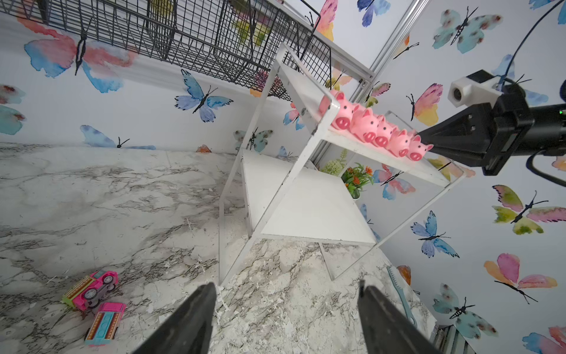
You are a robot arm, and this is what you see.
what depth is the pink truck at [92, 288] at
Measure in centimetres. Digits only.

26.6

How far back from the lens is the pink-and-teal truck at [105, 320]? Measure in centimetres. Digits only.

24.7

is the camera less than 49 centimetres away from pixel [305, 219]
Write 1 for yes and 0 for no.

1

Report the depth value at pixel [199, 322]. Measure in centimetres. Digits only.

8.4

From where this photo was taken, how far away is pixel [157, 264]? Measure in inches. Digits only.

13.6

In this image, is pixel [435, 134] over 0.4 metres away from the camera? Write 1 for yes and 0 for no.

0

